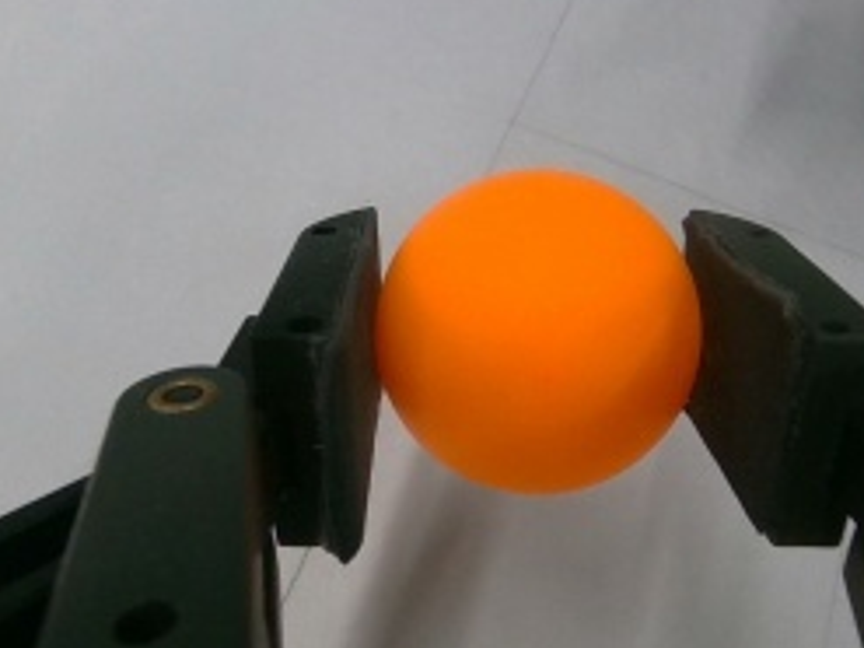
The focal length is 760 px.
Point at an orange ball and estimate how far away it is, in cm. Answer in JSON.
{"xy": [536, 324], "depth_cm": 7.8}
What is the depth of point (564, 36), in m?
0.191
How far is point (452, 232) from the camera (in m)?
0.084
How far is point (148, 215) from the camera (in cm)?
15.9
